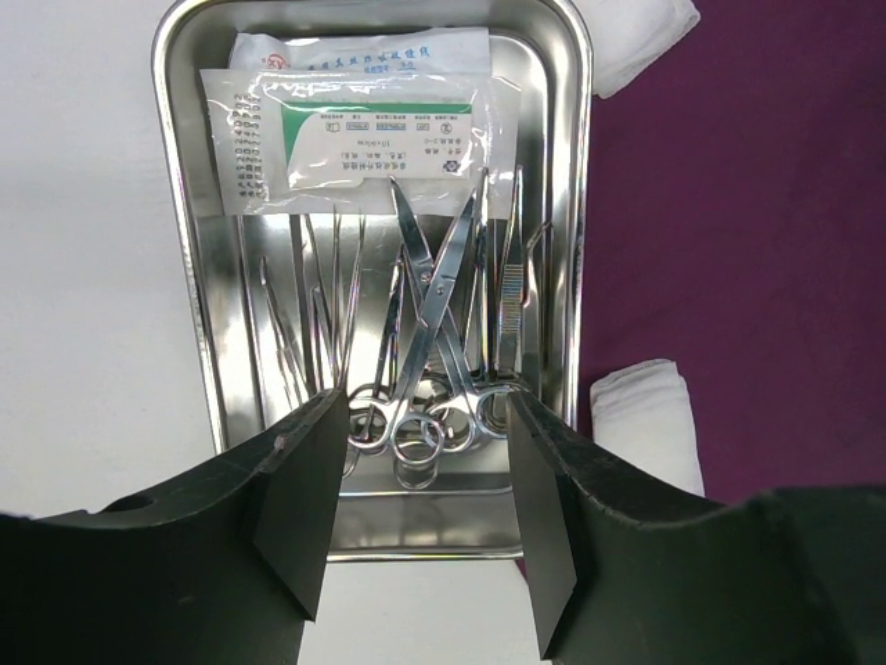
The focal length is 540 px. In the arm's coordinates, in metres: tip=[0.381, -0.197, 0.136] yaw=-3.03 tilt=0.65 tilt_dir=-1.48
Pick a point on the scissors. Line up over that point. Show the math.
Scissors: pixel (440, 298)
Where the gripper would land: (431, 321)
Gap right in the image: about 0.005 m
Gap up in the image: about 0.010 m
Image right, in the arm's axes = (cos(yaw), sin(yaw)) = (cos(-3.03), sin(-3.03)) = (-0.994, -0.111)
Image up, in the arm's axes = (-sin(yaw), cos(yaw)) = (0.111, -0.994)
Move = gap right * image right + gap up * image up = 0.005 * (-0.994, -0.111) + 0.010 * (0.111, -0.994) = (-0.004, -0.010) m
New position = tip + move = (0.381, -0.197) + (-0.004, -0.010) = (0.377, -0.207) m
Length of the move = sqrt((-0.004)^2 + (-0.010)^2) = 0.011 m
Lined up already (within 0.02 m)? 0.011 < 0.02, so yes
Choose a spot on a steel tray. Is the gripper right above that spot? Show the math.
Steel tray: pixel (416, 524)
Where the gripper would land: (431, 321)
Gap right in the image: about -0.009 m
Gap up in the image: about -0.104 m
Image right, in the arm's axes = (cos(yaw), sin(yaw)) = (cos(-3.03), sin(-3.03)) = (-0.994, -0.111)
Image up, in the arm's axes = (-sin(yaw), cos(yaw)) = (0.111, -0.994)
Move = gap right * image right + gap up * image up = -0.009 * (-0.994, -0.111) + (-0.104) * (0.111, -0.994) = (-0.003, 0.104) m
New position = tip + move = (0.381, -0.197) + (-0.003, 0.104) = (0.378, -0.093) m
Length of the move = sqrt((-0.003)^2 + 0.104^2) = 0.104 m
Lined up (within 0.02 m)? 0.104 >= 0.02, so no
